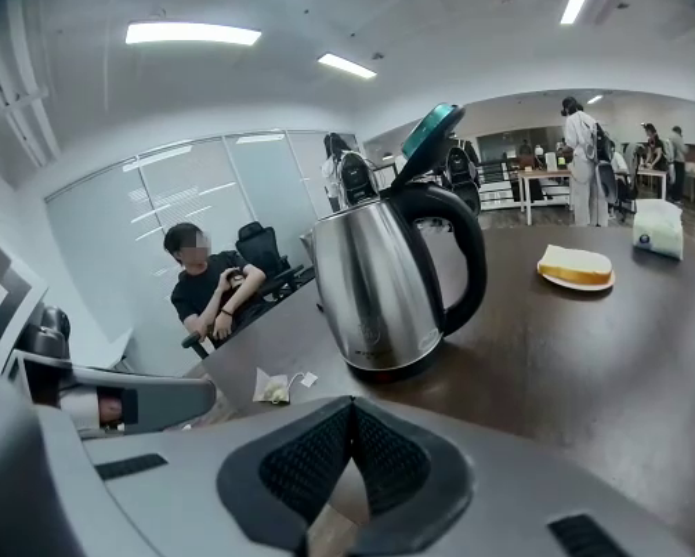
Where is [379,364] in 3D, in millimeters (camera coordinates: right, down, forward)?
(40, 109, 250)

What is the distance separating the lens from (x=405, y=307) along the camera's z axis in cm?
23.0

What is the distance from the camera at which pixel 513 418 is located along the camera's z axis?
160 millimetres

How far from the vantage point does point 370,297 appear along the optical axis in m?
0.229

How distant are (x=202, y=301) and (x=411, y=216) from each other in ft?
4.105

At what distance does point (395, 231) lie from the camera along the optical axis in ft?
0.721

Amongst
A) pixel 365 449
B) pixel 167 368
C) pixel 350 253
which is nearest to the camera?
pixel 365 449

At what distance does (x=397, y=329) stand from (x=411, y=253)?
0.089 m

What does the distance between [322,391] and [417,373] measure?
14.3cm

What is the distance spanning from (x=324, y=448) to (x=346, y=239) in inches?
7.43

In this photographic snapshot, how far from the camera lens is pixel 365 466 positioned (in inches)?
3.18

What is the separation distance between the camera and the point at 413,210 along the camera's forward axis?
22.5 cm

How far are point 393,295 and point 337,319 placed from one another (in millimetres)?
77

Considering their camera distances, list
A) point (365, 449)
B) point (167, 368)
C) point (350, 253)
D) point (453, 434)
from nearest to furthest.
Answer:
point (453, 434), point (365, 449), point (350, 253), point (167, 368)

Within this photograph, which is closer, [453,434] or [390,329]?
[453,434]

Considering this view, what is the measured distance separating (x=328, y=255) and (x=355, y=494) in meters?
0.260

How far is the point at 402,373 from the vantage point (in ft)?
0.832

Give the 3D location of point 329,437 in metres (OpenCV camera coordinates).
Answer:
(-0.009, 0.070, 0.077)

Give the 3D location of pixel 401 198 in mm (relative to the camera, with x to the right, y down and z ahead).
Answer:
(59, -90, 223)

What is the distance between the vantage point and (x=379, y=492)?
2.63 inches

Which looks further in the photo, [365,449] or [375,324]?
[375,324]

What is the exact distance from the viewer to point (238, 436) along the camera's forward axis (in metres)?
0.057
